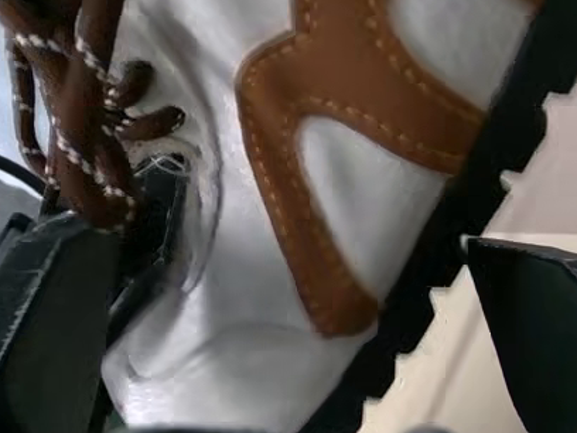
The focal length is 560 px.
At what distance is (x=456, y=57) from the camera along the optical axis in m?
0.080

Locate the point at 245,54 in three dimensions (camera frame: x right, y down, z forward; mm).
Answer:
(-7, -25, 85)

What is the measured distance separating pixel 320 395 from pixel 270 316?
0.058 ft

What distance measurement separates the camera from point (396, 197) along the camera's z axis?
88 mm

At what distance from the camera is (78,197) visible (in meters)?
0.092

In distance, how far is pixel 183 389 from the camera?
0.350ft

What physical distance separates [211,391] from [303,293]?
0.090 ft

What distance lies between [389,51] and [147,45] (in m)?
0.039

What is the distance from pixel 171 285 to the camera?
0.354 ft

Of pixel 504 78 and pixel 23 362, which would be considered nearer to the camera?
pixel 23 362

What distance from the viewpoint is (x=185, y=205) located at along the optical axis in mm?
102

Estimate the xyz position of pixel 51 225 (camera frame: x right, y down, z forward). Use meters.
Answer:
(-0.034, 0.001, 0.078)

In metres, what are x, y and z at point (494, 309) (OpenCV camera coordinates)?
(0.034, 0.015, 0.095)

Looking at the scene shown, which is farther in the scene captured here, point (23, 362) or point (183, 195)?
point (183, 195)

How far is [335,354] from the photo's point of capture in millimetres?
101

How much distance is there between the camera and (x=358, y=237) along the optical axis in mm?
91

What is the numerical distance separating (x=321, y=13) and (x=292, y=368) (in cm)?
6.0

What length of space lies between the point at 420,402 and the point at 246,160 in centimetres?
25.7

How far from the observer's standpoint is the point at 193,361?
105 millimetres

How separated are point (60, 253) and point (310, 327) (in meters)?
0.046
